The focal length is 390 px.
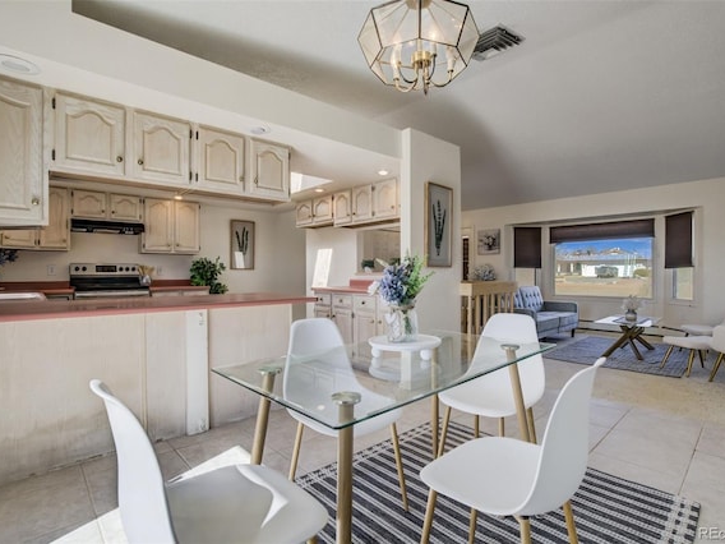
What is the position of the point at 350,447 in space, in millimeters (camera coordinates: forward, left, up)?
(1134, 34, -512)

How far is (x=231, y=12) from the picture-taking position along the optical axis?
2.56 m

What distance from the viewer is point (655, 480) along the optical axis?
1.98m

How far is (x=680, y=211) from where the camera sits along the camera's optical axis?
557 cm

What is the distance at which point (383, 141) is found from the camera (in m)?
3.46

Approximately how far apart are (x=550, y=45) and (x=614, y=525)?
3.57 meters

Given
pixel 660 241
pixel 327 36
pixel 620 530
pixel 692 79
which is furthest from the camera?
pixel 660 241

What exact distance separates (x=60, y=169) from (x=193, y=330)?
3.94ft

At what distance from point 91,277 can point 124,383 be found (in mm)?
3279

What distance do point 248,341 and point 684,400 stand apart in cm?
362

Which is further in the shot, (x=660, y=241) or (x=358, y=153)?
(x=660, y=241)

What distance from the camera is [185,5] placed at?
97.7 inches

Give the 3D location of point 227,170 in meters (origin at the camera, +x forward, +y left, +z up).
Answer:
(2.90, 0.99, 0.75)

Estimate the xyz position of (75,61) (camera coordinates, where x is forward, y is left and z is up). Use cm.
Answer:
(202, 146, 107)

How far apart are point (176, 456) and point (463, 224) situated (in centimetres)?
666

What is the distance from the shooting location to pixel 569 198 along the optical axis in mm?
6337

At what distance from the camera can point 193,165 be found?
2750mm

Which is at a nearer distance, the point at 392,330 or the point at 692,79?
the point at 392,330

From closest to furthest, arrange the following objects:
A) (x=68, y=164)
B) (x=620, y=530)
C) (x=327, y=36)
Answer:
1. (x=620, y=530)
2. (x=68, y=164)
3. (x=327, y=36)

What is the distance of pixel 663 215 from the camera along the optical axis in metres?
5.95

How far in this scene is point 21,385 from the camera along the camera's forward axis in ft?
6.86

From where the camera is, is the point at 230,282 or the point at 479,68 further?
the point at 230,282

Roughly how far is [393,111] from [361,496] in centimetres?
388
